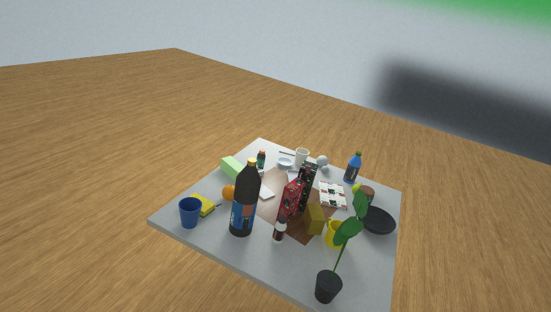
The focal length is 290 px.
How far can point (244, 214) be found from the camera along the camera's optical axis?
39.82 inches

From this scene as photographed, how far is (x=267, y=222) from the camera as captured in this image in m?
1.160

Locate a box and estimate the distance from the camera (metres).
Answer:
[290, 199], 1.094 metres

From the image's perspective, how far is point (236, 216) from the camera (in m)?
1.023

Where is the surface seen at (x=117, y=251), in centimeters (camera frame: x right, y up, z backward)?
(-98.1, -59.2, -179.9)

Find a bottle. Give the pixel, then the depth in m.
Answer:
(245, 199), 0.978 m

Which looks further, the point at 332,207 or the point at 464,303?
the point at 464,303

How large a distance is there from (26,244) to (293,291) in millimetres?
1744

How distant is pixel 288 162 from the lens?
1.589 metres

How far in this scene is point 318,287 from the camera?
875 mm

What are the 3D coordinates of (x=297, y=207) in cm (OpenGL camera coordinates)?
(9.1, -21.7, -121.3)

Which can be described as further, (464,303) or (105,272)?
(464,303)

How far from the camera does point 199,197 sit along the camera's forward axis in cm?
117.0

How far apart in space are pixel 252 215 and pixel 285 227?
12.7 cm

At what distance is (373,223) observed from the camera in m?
1.276

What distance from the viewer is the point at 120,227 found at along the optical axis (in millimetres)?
1962

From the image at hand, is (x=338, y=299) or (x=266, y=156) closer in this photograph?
(x=338, y=299)

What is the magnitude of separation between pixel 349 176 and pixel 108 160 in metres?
2.160

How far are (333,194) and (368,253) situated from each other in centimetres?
34.7
